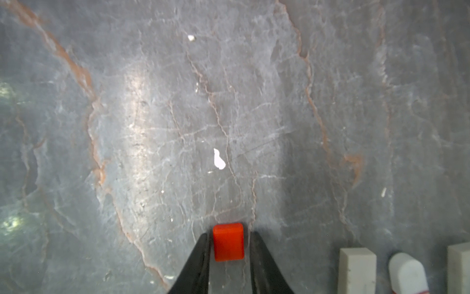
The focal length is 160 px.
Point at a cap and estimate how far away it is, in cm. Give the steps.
Location: (228, 241)
Edges: (213, 243), (243, 240)
Span in the image = sqrt((243 - 213)**2 + (243 - 240)**2) = 30 px
Real span ~ 1.7 cm
Distance from the camera = focal length * real span / span in the image = 160 * 1.7 / 30 = 9.1 cm
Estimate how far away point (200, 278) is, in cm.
6.5
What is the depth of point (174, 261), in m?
0.097
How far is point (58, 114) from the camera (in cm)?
8.8
